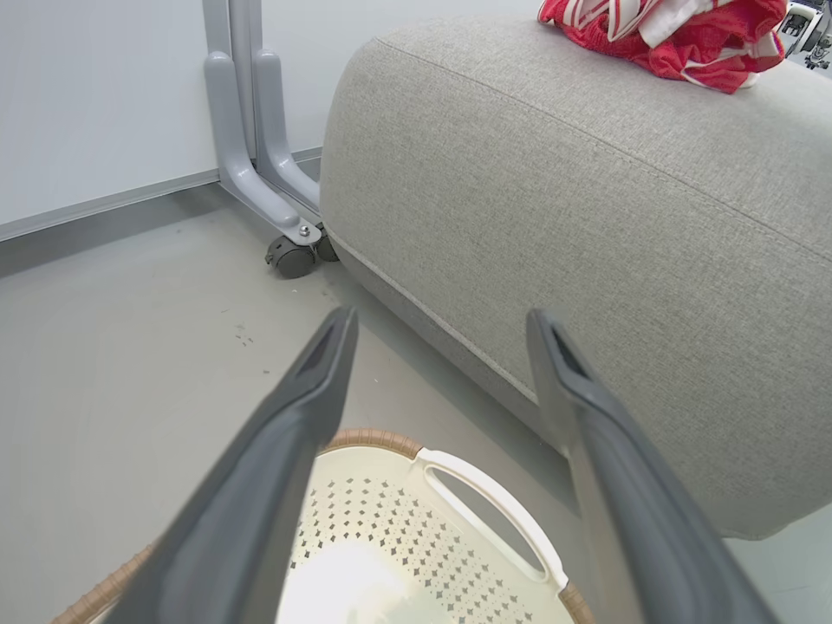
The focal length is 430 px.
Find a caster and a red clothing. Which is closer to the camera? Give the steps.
Caster: at (290, 256), depth ≈ 57.5 cm
Red clothing: at (672, 35), depth ≈ 33.4 cm
Comparison: 33.4 < 57.5
Closer: red clothing
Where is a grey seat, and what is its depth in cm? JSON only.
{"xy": [653, 217], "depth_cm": 27.5}
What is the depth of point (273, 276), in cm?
59.0
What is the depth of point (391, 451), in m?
0.286
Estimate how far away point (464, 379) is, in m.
0.526
